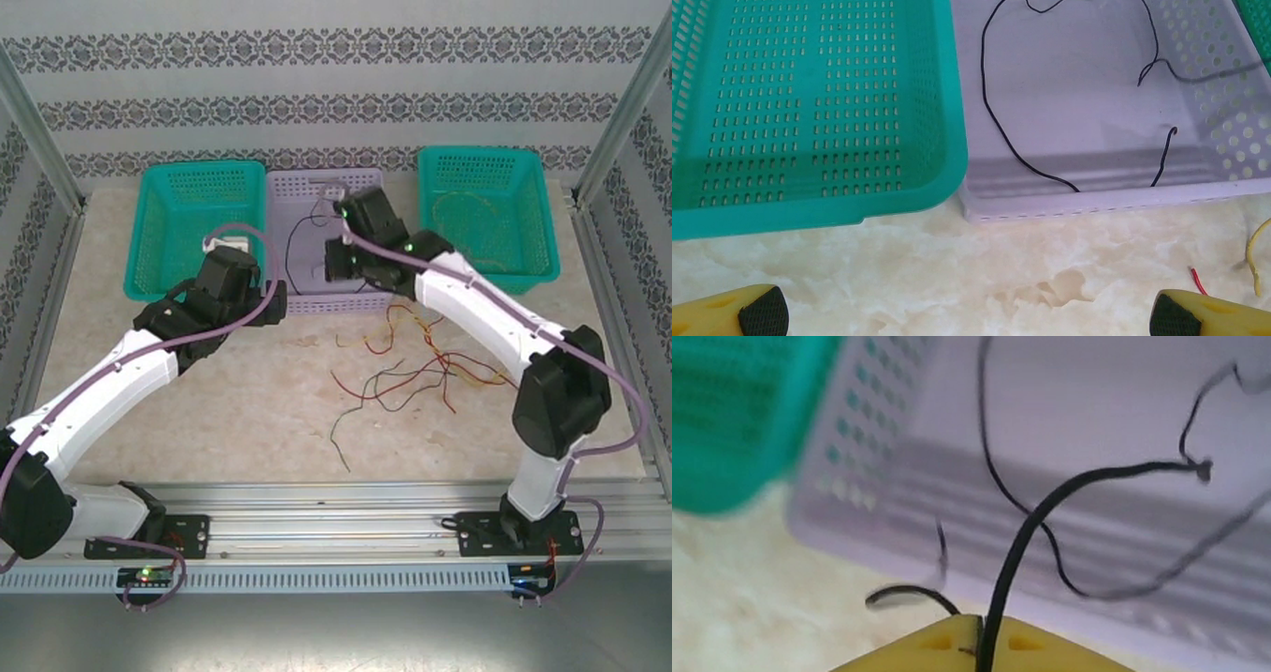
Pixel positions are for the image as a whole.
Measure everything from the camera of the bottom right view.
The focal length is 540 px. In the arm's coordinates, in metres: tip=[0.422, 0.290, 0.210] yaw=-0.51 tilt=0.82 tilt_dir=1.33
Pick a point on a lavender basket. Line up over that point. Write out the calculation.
Lavender basket: pixel (885, 450)
Where the gripper would land: (1069, 634)
Offset right in the picture: about -0.108 m
Offset up in the picture: about 0.100 m
Picture right, in the arm's axes = (cos(yaw), sin(yaw)) = (cos(-0.51), sin(-0.51)) = (0.873, -0.488)
Picture up, in the arm's axes = (-sin(yaw), cos(yaw)) = (0.488, 0.873)
Move = offset right * picture right + offset up * picture up = -0.108 * (0.873, -0.488) + 0.100 * (0.488, 0.873) = (-0.045, 0.140) m
Goal = tip + move = (0.422, 0.290) + (-0.045, 0.140) = (0.377, 0.430) m
Length of the move = sqrt((-0.045)^2 + 0.140^2) = 0.147 m
Lined up already (within 0.02 m)? 0.147 >= 0.02, so no
